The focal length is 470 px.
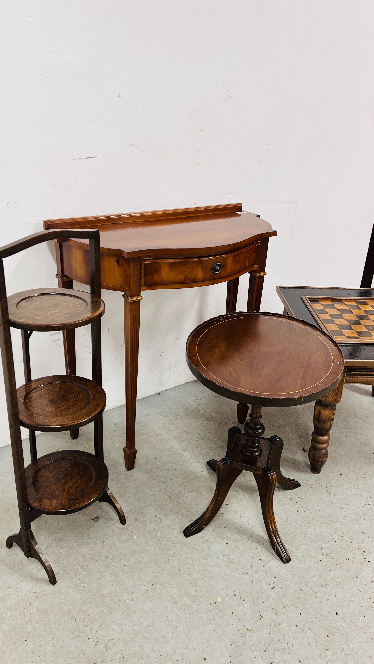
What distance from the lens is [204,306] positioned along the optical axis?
107 inches

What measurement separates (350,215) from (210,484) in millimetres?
2203

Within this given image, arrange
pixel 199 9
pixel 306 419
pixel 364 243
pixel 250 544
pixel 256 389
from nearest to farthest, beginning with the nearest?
pixel 256 389 < pixel 250 544 < pixel 199 9 < pixel 306 419 < pixel 364 243

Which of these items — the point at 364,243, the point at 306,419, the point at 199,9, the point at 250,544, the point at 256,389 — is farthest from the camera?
the point at 364,243

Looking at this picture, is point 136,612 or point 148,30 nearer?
point 136,612

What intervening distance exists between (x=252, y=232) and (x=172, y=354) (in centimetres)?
91

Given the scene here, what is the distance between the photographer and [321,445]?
207 centimetres

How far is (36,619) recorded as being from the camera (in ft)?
4.79

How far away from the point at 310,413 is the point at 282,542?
981 millimetres

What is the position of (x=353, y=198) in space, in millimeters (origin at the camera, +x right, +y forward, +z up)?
(1152, 3244, 923)

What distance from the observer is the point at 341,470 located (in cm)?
218

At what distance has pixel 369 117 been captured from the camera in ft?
10.0

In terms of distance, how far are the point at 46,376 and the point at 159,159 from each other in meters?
1.15

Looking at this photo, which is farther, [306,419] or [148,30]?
[306,419]

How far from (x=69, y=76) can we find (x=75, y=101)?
91 mm

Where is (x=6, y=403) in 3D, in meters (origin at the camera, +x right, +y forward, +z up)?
(-0.71, 1.84, -0.28)

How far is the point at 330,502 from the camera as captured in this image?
6.52 ft

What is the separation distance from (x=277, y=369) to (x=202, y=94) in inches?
57.7

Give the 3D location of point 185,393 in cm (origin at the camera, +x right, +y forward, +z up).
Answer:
(-1, 271, -36)

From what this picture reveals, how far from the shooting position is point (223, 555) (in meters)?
1.71

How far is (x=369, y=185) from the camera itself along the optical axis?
3.27 metres

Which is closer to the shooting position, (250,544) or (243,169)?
(250,544)

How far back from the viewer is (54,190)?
6.34 ft
